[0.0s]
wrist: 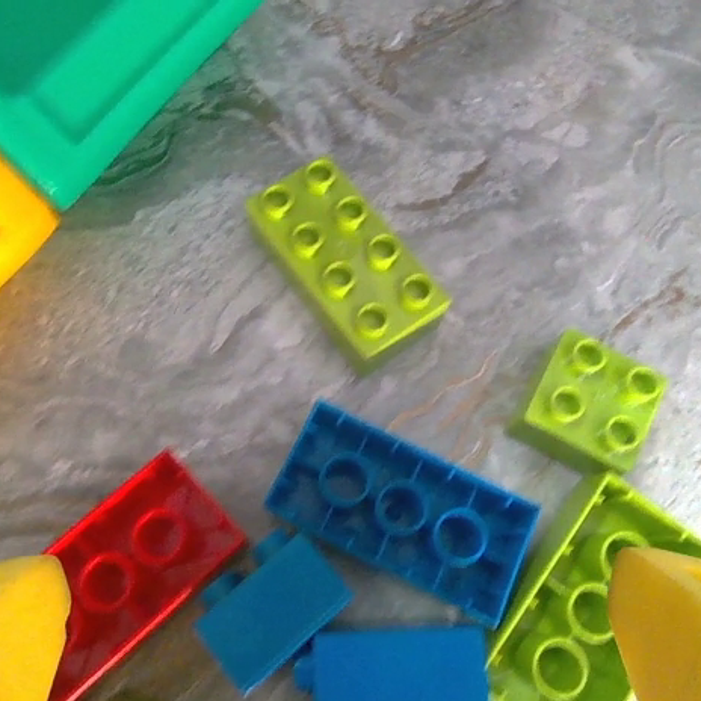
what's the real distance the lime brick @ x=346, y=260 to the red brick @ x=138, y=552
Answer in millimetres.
Around 98 mm.
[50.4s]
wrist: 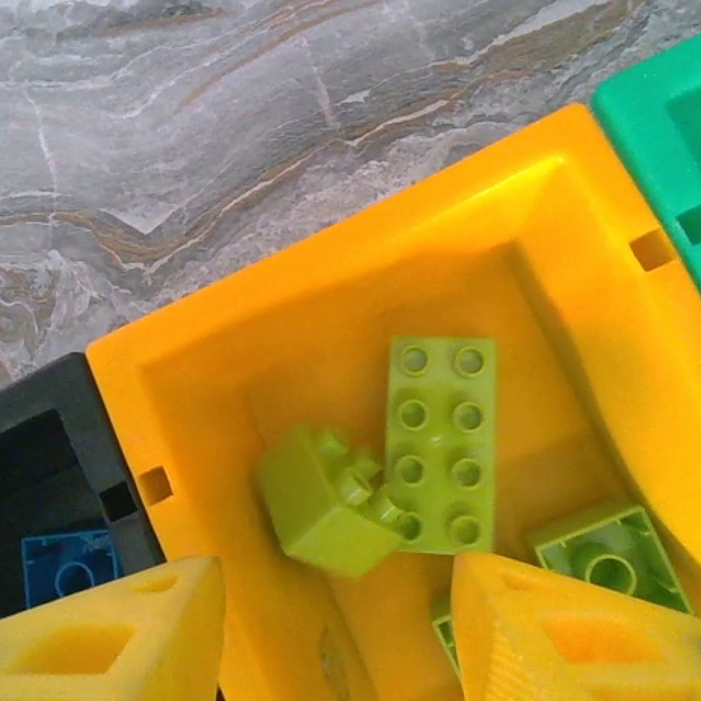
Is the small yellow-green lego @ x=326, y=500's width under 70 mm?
Yes.
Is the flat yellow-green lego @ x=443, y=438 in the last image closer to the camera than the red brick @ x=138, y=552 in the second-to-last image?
No.
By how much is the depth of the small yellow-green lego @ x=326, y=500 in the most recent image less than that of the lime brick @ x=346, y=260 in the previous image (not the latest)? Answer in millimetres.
27 mm.
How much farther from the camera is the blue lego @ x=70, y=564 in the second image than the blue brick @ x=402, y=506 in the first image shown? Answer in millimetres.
29 mm.
